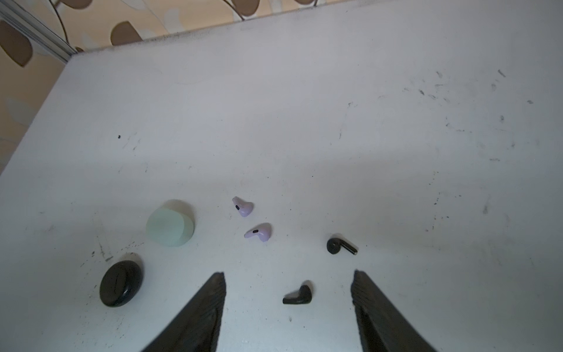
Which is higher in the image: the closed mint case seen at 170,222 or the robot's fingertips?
The closed mint case seen at 170,222
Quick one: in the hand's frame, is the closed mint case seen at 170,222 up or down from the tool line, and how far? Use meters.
0.083 m down
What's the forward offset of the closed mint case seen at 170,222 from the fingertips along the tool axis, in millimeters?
138 mm
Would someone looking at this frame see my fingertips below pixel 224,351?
No
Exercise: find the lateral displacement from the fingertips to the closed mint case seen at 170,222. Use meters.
0.150 m left
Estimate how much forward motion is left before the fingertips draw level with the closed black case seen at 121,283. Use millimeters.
99 mm
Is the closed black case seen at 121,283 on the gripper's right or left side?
Left
